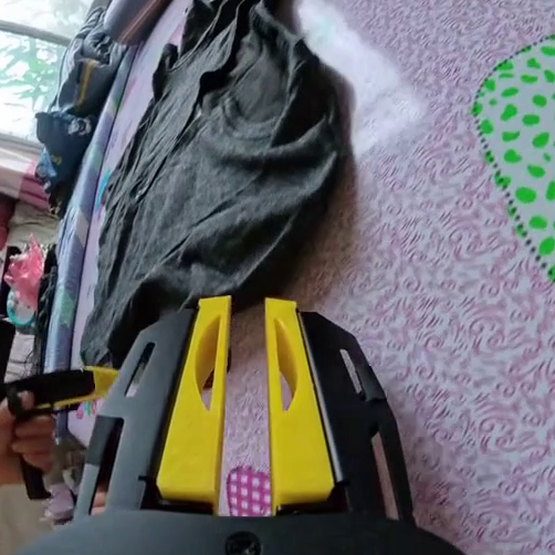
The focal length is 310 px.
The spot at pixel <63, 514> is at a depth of 189.3 centimetres.
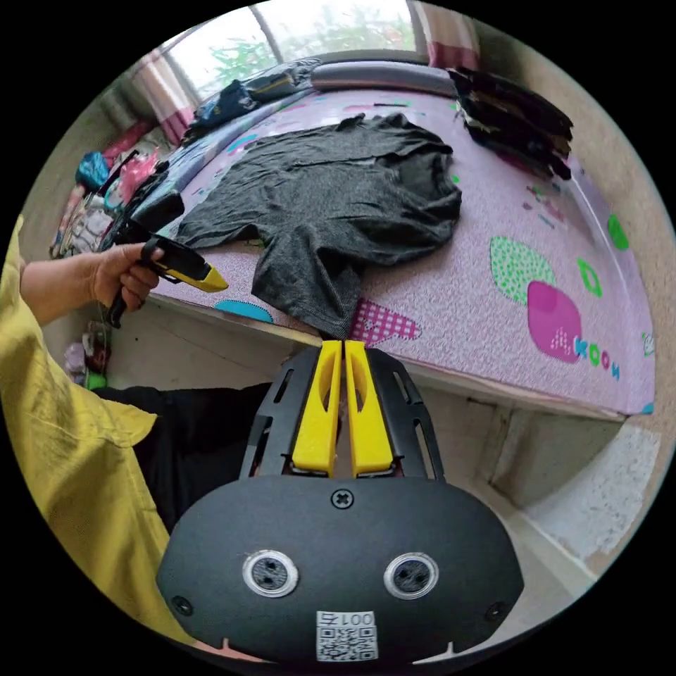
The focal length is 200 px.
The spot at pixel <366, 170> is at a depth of 30.1 centimetres.
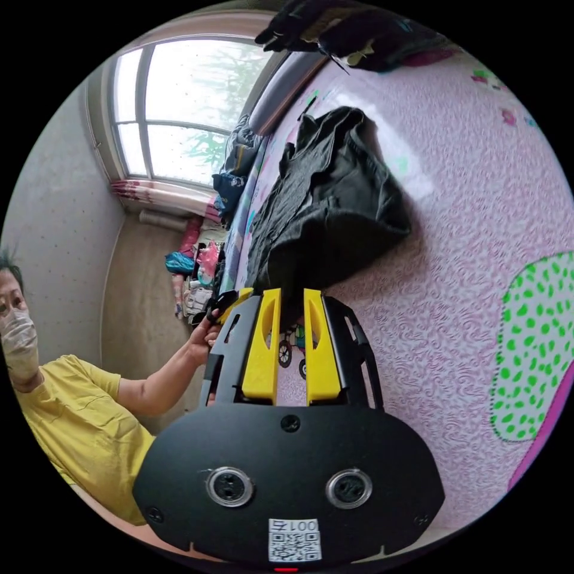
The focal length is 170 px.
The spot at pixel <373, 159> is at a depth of 15.8 centimetres.
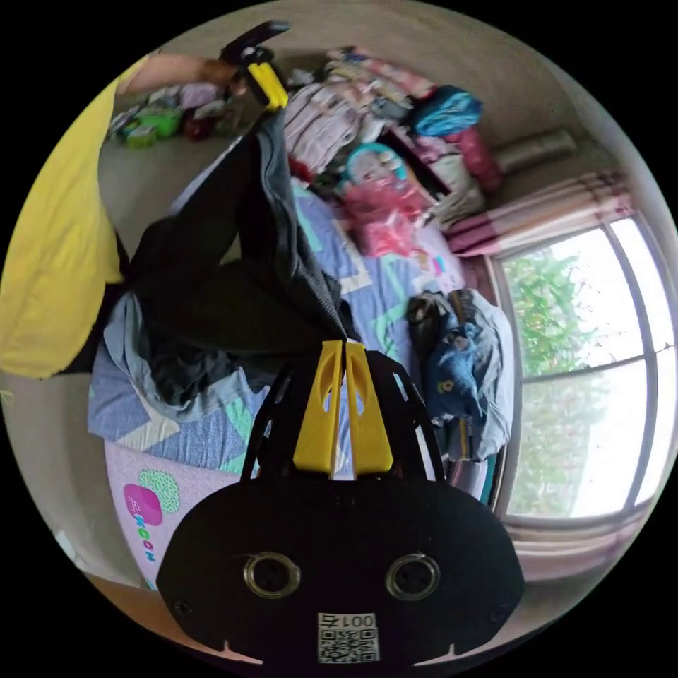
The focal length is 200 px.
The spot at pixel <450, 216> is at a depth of 143.4 centimetres.
